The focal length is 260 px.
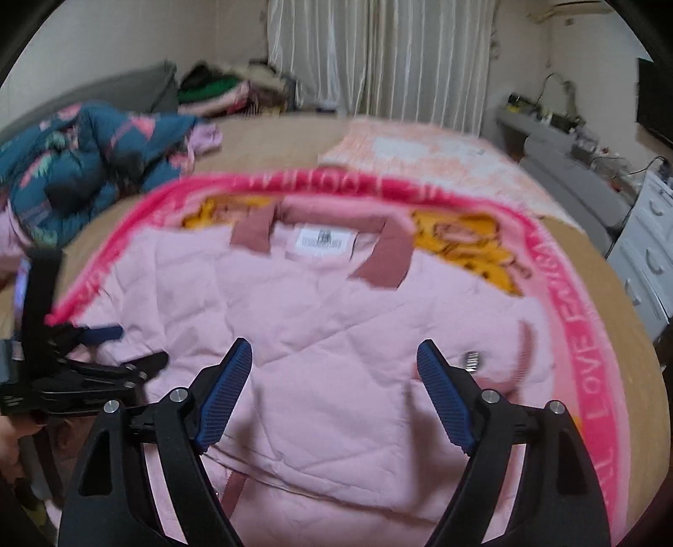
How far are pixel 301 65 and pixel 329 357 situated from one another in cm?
271.3

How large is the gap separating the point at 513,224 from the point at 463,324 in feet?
1.053

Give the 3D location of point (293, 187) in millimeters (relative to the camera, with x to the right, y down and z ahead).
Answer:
(-81, -175, 484)

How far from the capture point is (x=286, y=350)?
170mm

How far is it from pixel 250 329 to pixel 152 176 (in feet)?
2.300

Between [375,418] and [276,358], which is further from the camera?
[276,358]

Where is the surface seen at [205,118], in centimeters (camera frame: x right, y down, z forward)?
(-95.4, -117.0, 147.3)

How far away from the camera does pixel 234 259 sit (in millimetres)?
236

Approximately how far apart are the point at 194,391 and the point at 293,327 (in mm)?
108

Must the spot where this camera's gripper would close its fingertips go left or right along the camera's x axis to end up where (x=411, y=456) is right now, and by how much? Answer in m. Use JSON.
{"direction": "right", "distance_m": 0.045}

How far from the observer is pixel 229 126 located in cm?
121.8

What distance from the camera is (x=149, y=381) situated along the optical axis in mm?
152

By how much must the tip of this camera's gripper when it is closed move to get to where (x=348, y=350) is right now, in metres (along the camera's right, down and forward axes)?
(0.009, 0.014, 0.042)

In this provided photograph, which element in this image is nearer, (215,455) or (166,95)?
(215,455)

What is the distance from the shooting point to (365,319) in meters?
0.189

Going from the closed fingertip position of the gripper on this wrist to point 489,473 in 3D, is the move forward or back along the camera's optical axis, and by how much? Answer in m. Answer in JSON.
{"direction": "back", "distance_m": 0.088}

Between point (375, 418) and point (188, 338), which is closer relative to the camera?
point (375, 418)

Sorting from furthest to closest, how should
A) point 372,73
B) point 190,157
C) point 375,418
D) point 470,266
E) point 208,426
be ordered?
point 372,73
point 190,157
point 470,266
point 375,418
point 208,426

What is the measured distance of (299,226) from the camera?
36.9cm

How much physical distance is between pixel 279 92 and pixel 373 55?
0.924m

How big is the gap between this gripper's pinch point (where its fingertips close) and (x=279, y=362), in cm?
5.7

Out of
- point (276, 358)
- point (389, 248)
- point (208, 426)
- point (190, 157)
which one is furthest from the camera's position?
point (190, 157)

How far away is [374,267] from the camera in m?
0.282

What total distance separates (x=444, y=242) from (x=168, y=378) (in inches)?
15.75

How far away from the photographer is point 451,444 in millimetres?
124

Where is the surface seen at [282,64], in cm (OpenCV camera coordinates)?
(-49.9, -203.6, 182.2)

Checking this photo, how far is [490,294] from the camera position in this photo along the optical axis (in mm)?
252
